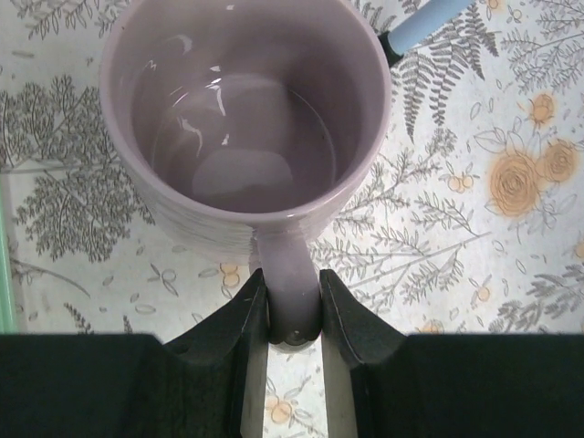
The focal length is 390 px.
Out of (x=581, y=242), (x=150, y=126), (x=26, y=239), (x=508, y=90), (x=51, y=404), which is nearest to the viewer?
(x=51, y=404)

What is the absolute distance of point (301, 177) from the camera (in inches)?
6.56

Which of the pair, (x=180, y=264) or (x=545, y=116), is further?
(x=545, y=116)

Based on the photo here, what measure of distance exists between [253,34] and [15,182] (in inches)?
5.31

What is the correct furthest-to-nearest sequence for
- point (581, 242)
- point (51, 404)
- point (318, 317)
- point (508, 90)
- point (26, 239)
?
point (581, 242), point (508, 90), point (26, 239), point (318, 317), point (51, 404)

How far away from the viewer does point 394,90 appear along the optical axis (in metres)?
0.235

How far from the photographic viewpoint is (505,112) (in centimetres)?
25.6

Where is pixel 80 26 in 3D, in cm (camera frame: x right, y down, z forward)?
(-10.3, -9.4, 19.3)

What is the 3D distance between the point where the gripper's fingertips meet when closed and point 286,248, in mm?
28

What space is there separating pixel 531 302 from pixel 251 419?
0.813 ft

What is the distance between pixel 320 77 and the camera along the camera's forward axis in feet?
0.502

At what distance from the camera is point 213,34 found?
142 millimetres

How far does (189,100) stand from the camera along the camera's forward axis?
158 mm

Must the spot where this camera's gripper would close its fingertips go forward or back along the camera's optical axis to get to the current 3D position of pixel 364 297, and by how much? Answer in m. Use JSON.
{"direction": "forward", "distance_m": 0.087}

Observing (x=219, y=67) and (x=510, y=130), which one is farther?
(x=510, y=130)

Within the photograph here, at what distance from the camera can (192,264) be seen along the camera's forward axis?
0.689 ft

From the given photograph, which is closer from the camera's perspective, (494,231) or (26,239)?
(26,239)

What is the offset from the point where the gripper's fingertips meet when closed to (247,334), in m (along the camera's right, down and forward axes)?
(-0.012, 0.005, -0.063)

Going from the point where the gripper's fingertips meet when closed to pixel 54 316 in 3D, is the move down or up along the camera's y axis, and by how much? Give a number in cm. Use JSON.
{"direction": "down", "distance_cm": 2.8}

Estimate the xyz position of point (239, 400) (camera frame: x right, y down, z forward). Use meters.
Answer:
(-0.010, 0.035, 0.075)

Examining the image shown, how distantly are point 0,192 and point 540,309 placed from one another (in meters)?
0.327

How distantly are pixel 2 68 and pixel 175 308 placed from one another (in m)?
0.141

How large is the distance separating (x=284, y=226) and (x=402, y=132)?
0.147 metres

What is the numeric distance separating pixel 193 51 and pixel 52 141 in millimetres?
96

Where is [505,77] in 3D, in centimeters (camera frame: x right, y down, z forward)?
(14.2, -9.4, 25.5)

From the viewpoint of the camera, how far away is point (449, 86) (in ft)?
0.802

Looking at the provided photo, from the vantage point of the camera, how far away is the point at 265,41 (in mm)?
148
